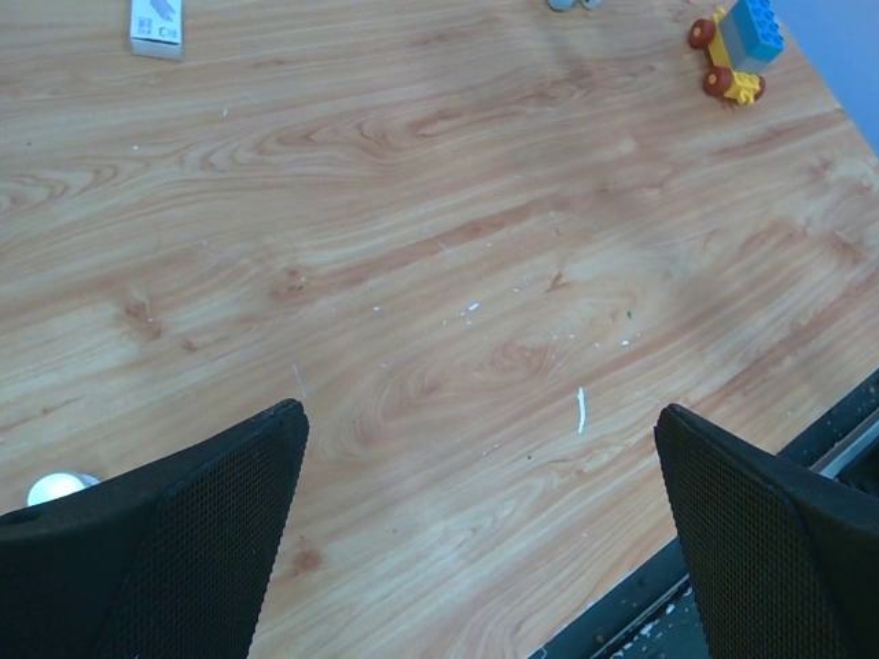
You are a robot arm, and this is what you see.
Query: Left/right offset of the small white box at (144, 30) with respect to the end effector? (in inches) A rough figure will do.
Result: Left 9in
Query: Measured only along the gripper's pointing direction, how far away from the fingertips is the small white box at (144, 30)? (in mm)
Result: 323mm
